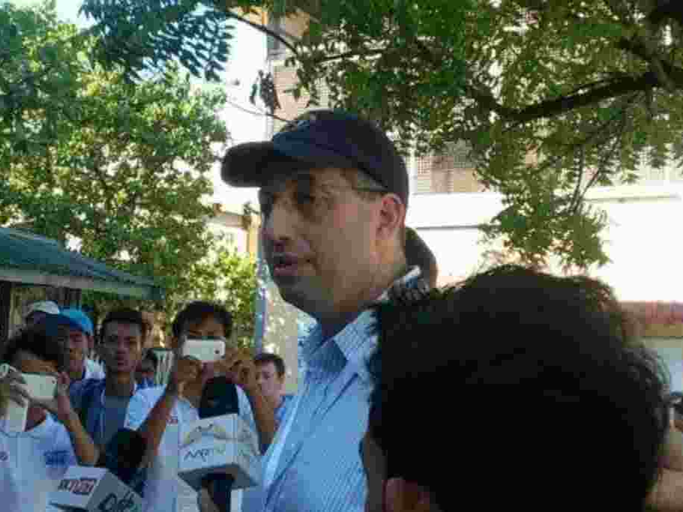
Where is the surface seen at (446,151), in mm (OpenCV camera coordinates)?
(755, -755, 8326)

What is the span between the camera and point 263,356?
8.07 metres

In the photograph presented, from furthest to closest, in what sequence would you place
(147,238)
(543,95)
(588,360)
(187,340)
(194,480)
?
(147,238) → (543,95) → (187,340) → (194,480) → (588,360)

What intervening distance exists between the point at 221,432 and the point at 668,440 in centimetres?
149

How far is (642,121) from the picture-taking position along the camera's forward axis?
8.27 meters

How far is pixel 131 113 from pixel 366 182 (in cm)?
1529

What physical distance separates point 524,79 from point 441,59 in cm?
116

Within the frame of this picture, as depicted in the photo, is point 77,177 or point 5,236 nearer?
point 5,236

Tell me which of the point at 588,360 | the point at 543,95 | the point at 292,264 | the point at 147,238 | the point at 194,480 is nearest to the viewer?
the point at 588,360

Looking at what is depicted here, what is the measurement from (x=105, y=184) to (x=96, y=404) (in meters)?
12.6

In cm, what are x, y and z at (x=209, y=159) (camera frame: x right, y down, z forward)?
(-204, -149, 1785)

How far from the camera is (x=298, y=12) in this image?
7.04 metres

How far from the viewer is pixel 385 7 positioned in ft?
20.2

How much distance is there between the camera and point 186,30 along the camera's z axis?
6.22m

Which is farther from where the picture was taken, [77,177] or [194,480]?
[77,177]

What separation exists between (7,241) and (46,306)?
433 centimetres

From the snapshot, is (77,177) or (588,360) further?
(77,177)

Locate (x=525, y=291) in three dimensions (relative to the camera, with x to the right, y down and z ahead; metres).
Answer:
(0.20, 0.04, 1.25)

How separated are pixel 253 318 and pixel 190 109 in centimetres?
427

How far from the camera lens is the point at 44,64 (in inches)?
255

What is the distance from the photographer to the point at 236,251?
20.6m

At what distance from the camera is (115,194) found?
17.6 m

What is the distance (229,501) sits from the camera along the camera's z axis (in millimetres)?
2701
